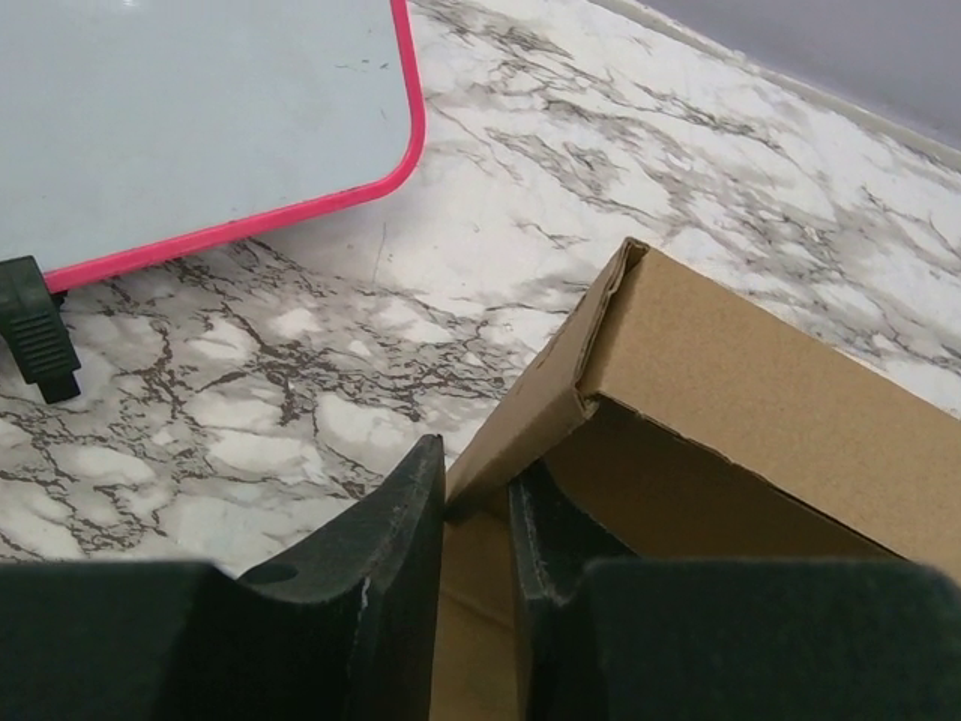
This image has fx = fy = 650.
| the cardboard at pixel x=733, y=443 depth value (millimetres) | 90 |
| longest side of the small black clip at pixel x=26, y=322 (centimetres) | 4.1 |
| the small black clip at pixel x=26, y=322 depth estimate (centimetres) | 16.2 |
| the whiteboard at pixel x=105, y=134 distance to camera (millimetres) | 173 |
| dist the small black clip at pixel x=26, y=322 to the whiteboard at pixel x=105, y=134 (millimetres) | 54 |
